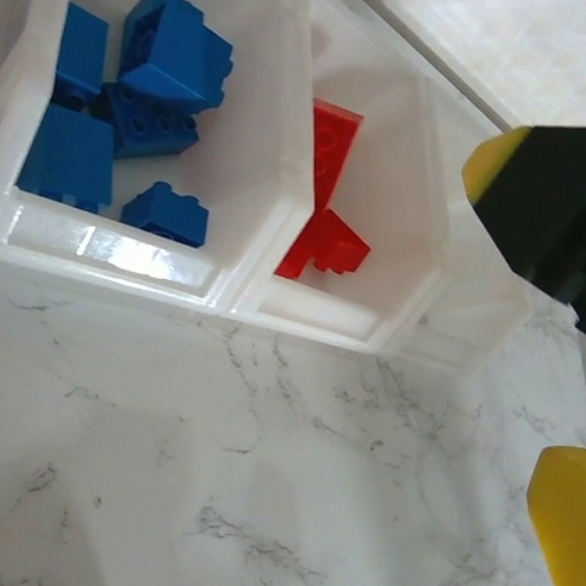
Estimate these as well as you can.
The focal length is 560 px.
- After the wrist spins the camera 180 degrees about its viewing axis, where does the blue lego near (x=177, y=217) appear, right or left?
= right
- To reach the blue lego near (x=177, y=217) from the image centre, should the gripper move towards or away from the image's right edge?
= away from
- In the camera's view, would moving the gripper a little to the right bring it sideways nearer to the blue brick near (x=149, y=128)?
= no
